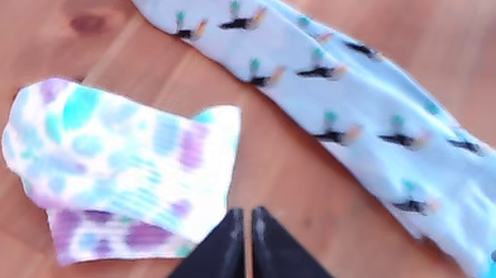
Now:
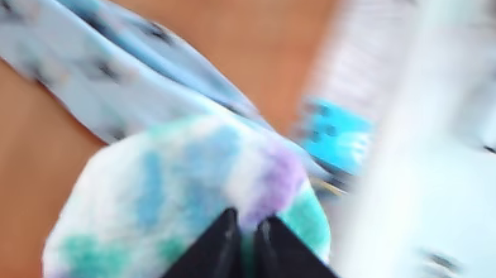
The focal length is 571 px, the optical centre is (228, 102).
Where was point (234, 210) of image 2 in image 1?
moved
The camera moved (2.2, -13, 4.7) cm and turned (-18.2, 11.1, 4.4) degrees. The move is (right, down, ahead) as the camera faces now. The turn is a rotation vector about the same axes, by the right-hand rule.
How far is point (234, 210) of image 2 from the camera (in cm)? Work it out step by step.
Match in image 1: it moved, so can't triangulate
Depth ≈ 12.8 cm
